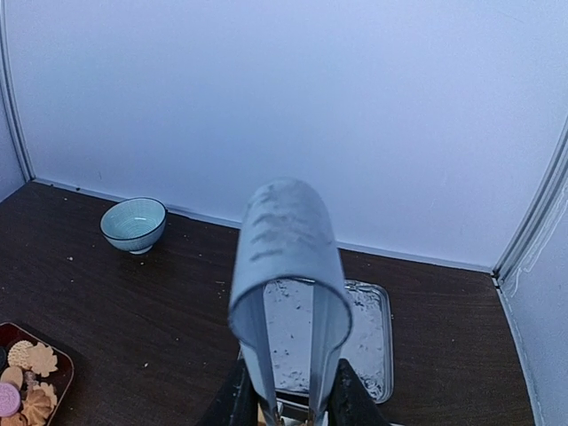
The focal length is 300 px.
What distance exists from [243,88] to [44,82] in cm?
48.3

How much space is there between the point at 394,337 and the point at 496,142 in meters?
0.337

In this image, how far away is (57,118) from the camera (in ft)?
1.693

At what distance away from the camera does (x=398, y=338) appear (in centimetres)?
36.7

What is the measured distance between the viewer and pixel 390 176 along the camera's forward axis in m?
0.461

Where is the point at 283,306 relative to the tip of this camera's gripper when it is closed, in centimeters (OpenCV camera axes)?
(-0.9, 7.6, 30.7)

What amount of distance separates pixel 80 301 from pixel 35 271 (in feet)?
0.420

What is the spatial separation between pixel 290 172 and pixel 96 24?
456 millimetres

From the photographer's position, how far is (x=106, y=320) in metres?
0.338

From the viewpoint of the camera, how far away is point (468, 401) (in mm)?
283

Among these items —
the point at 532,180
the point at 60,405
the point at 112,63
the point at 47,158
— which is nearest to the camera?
the point at 60,405

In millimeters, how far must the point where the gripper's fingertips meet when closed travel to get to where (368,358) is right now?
294

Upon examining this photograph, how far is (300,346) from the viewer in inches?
13.70

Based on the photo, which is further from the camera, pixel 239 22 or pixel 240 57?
pixel 240 57

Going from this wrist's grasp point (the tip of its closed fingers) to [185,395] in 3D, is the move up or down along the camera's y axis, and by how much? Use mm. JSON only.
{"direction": "down", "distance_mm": 151}

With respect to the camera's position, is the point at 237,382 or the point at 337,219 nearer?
the point at 237,382

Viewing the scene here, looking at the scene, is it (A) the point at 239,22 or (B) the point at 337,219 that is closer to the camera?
(A) the point at 239,22

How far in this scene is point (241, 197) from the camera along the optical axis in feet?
1.759

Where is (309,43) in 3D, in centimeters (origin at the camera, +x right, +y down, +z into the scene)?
(2.9, -23.4, 37.7)

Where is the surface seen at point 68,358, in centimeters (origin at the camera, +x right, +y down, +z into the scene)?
(-26.0, 17.5, 26.0)

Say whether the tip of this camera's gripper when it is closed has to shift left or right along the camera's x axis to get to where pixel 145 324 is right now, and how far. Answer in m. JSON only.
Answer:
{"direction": "left", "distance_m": 0.190}

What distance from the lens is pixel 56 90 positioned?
477mm

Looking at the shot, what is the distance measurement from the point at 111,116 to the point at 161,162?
14.3 centimetres

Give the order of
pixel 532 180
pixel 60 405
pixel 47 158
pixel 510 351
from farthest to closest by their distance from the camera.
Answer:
pixel 47 158, pixel 532 180, pixel 510 351, pixel 60 405

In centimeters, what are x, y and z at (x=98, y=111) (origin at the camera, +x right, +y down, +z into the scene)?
(-37.6, -19.7, 49.1)

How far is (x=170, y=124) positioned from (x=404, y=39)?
39.7 cm

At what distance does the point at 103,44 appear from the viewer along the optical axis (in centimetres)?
41.5
